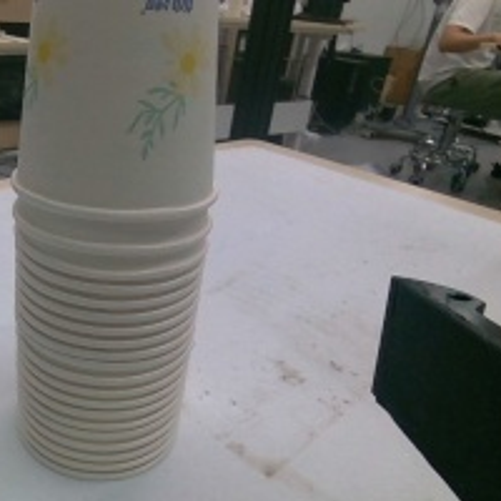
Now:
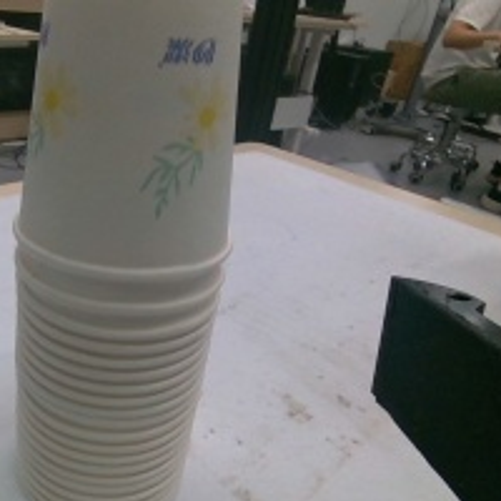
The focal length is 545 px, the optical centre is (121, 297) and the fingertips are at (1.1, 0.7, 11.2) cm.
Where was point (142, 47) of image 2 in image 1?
out of view
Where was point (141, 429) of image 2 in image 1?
[137, 373]
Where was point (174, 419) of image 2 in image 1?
[169, 364]
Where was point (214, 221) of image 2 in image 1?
[199, 166]
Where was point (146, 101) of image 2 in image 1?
[131, 45]
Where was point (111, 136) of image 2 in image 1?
[99, 79]
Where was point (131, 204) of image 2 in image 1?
[119, 146]
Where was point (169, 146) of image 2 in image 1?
[152, 90]
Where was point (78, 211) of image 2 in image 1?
[71, 154]
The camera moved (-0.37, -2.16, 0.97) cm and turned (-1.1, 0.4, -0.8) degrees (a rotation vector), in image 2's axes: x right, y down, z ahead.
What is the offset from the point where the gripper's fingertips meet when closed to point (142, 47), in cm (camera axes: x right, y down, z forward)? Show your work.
In image 1: out of view, so can't triangulate
Depth by eye ≈ 13.1 cm
Right of the camera = (x − centre x) × depth / focal length = (142 − 121) × 13.1 / 545 = 0.5 cm
Down from the camera = (y − centre y) × depth / focal length = (47 − 297) × 13.1 / 545 = -6.0 cm
From the fingertips = (right, down, depth) − fingertips = (0.5, -6.0, 13.1) − (1.1, 0.7, 11.2) = (-0.6, -6.7, 1.9) cm
Between the fingers? no
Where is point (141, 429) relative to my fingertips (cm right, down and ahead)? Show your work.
In image 1: (137, 373)
Lens distortion: small
Without the rotation = (137, 373) rotated by (1.1, -0.4, 0.8) degrees = (132, 363)
Disparity in y = 363 − 429 = -66 px
Pixels from centre = 363 − 297 = 66 px
Depth = (focal length × move down − pixels from centre × move ahead) / disparity = (545 × (-2.16) − 66 × 0.97) / (-66) = (-1177.2 − 64.02) / (-66) = -1241.22 / (-66) = 18.8 cm
Right of the camera = (x − centre x) × depth / focal length = (141 − 121) × 18.8 / 545 = 0.7 cm
Down from the camera = (y − centre y) × depth / focal length = (429 − 297) × 18.8 / 545 = 4.6 cm
From the fingertips = (right, down, depth) − fingertips = (0.7, 4.6, 18.8) − (1.1, 0.7, 11.2) = (-0.4, 3.9, 7.6) cm
Between the fingers? no
